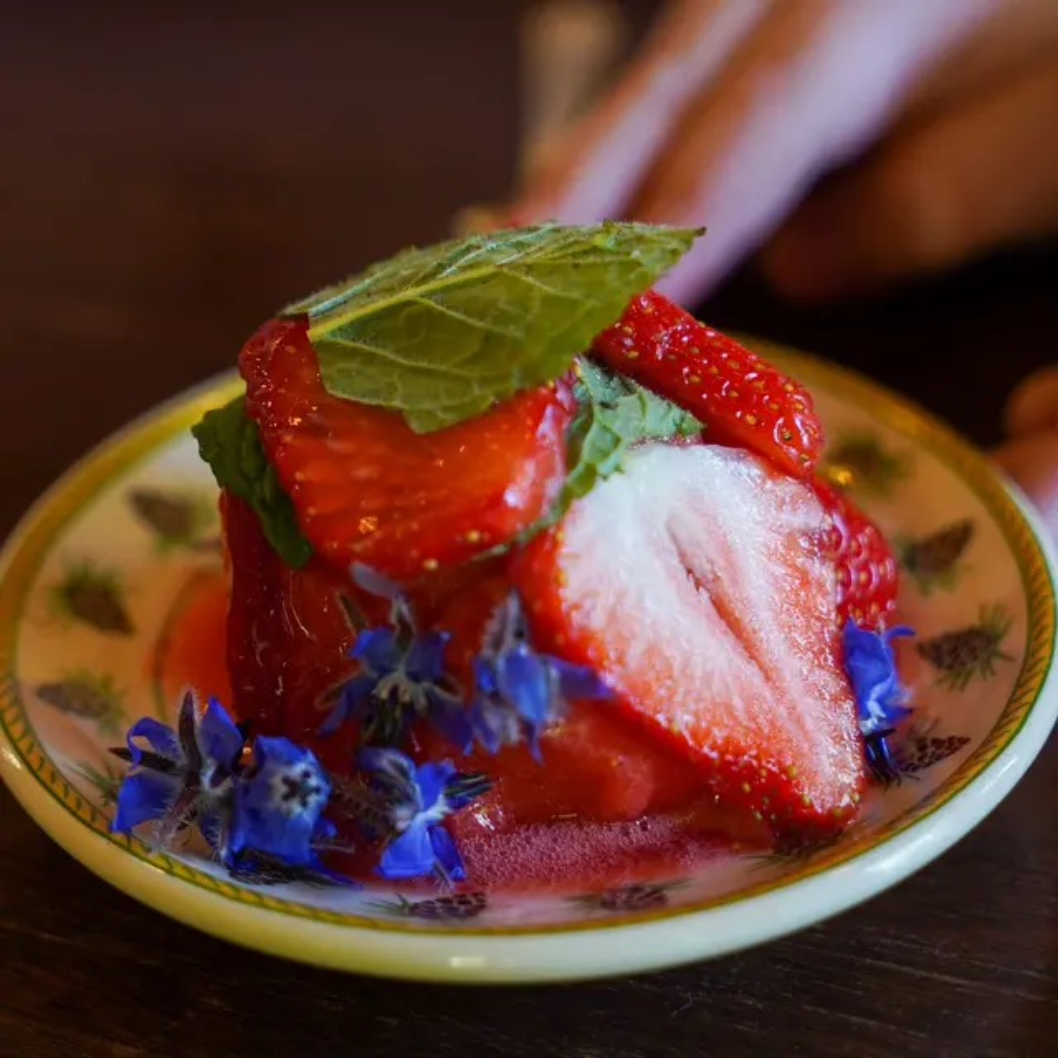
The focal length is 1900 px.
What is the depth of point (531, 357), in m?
0.18
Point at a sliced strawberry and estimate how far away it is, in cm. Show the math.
Position in the image: (710, 627)
Endpoints: (610, 478), (842, 822)
Size in pixels = sqrt((842 - 610)^2 + (822 - 478)^2) = 415 px
Real size: about 4.1 cm
Depth = focal length * real size / size in pixels = 1900 * 4.1 / 415 = 18.8 cm
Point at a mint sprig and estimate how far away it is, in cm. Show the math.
Position in the image: (480, 314)
Endpoints: (321, 367), (698, 232)
Size in pixels = sqrt((698 - 321)^2 + (367 - 232)^2) = 400 px
Real size: about 4.0 cm
Depth = focal length * real size / size in pixels = 1900 * 4.0 / 400 = 19.0 cm
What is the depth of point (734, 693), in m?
0.19
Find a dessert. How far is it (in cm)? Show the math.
Position in the image: (524, 587)
Endpoints: (134, 726), (875, 528)
Size in pixels = sqrt((875 - 134)^2 + (726 - 528)^2) = 767 px
Real size: about 7.6 cm
Depth = focal length * real size / size in pixels = 1900 * 7.6 / 767 = 18.8 cm
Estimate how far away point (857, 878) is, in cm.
17.2
